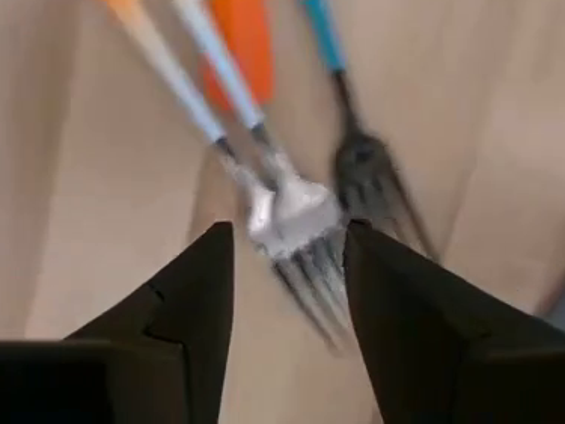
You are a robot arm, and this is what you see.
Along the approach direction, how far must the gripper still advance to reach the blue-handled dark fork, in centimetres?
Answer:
5.1 cm.
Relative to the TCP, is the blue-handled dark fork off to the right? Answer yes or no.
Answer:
Yes.
